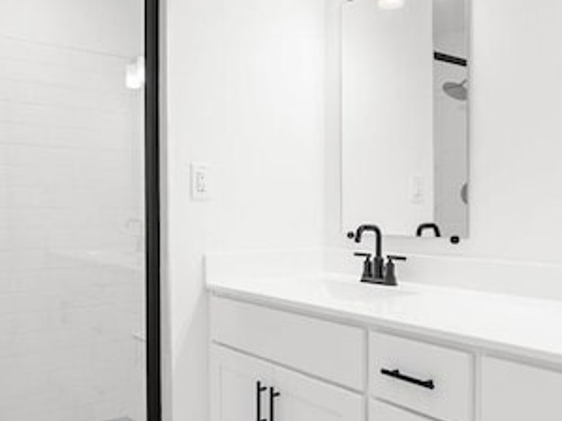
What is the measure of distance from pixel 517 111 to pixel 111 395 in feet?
5.49

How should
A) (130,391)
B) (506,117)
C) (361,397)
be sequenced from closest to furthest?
(361,397) → (506,117) → (130,391)

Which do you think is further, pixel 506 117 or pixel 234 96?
pixel 234 96

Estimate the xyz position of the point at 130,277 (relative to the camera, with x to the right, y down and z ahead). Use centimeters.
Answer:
(-52, 23, 209)

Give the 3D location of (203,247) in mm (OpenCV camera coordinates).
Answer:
(-269, 130, 2102)

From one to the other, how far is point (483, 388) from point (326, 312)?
47 cm

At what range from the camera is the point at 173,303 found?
79.8 inches

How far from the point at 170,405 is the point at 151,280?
0.43 metres

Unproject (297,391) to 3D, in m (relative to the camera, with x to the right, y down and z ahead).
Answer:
(0.05, 0.50, 1.63)

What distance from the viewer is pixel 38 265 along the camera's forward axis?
2019 millimetres

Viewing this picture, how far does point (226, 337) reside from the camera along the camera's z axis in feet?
6.46

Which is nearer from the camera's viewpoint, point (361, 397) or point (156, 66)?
point (361, 397)

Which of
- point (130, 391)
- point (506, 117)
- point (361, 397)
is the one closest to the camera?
point (361, 397)

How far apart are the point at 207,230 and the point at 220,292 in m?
0.24

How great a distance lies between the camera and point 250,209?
222 centimetres

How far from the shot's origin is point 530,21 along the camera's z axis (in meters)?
1.72

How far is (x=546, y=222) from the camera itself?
5.49ft

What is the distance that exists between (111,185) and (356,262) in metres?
0.93

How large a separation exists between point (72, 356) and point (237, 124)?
1.03 metres

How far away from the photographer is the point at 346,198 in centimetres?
229

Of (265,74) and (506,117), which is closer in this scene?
(506,117)

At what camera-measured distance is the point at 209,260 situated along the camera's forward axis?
2096mm

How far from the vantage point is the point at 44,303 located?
6.79 feet
